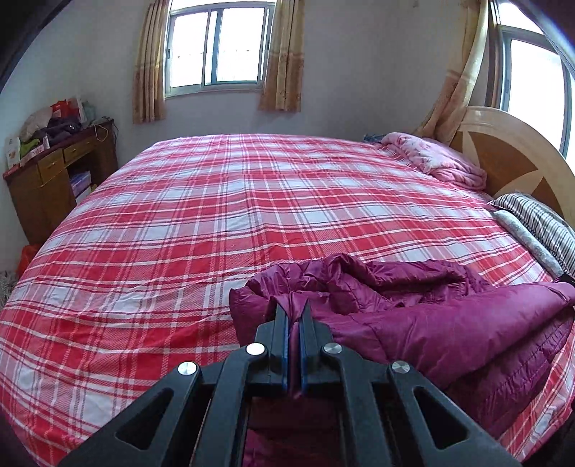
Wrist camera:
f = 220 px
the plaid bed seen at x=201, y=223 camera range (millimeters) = 401
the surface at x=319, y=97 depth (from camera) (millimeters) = 1704
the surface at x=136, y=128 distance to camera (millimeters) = 1530
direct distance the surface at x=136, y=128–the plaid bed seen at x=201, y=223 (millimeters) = 2048
